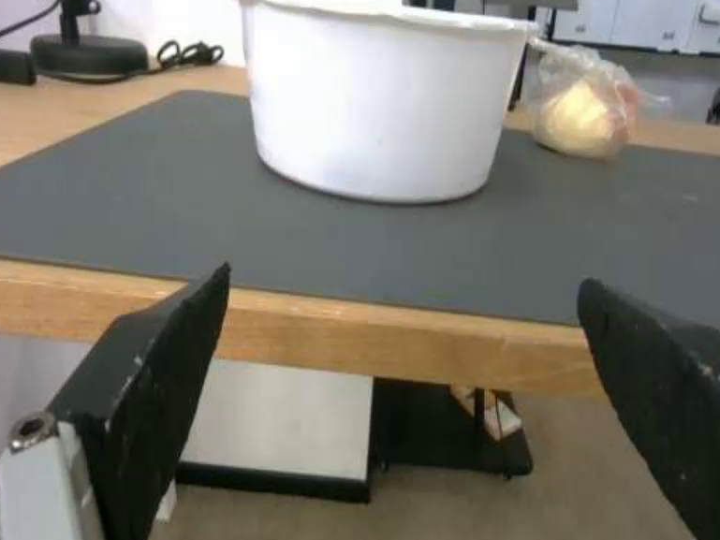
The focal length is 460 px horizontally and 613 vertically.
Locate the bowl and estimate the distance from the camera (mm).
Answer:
(381,106), 283 mm

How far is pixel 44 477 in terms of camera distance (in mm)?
68

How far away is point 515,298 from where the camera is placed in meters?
0.233

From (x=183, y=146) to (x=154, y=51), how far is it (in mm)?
538

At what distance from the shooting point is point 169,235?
254mm

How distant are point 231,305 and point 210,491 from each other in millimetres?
1042

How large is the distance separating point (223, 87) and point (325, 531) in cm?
78.9

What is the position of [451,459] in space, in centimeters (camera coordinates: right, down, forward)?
(24.1, 37.5, 118.1)

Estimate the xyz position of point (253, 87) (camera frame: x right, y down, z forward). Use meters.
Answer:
(-0.076, -0.097, 0.328)

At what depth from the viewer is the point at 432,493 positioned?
1173mm

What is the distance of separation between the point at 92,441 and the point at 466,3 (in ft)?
9.757

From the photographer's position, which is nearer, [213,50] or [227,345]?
[227,345]

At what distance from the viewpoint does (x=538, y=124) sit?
496mm

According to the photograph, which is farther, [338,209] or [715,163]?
[715,163]

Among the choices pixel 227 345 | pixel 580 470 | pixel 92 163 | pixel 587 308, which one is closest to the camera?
pixel 587 308

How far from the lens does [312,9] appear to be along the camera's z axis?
0.866 feet

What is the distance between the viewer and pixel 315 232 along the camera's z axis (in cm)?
27.5

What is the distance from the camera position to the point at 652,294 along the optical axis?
0.249 meters
